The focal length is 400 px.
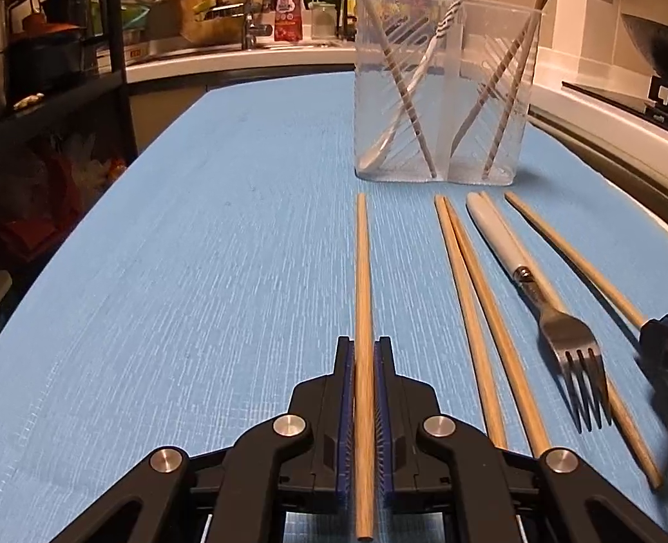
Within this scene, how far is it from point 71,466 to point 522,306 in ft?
0.716

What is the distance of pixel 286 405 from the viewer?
0.476ft

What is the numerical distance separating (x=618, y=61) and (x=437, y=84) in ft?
3.581

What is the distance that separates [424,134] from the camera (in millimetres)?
296

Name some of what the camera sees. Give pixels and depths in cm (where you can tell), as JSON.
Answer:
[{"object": "wooden chopstick", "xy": [362, 281], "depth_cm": 20.4}, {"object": "clear plastic utensil holder", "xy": [444, 87]}, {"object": "fork", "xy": [551, 306], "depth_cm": 17.6}]

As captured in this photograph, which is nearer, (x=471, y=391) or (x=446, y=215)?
(x=471, y=391)

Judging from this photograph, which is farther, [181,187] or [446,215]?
[181,187]

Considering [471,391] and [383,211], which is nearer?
[471,391]

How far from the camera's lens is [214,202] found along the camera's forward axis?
11.22 inches

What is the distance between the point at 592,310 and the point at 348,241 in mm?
149

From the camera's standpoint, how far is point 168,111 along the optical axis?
0.887 metres

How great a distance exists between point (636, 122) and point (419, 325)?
17.23 inches

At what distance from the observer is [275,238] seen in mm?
244

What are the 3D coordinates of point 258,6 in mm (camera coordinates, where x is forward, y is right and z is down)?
(1147, -284, -918)

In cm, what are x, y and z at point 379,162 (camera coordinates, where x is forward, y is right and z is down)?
(31.0, 3.6, -8.8)

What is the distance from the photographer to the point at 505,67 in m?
0.260

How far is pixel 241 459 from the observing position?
6.6 cm

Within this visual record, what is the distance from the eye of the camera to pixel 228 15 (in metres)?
1.099
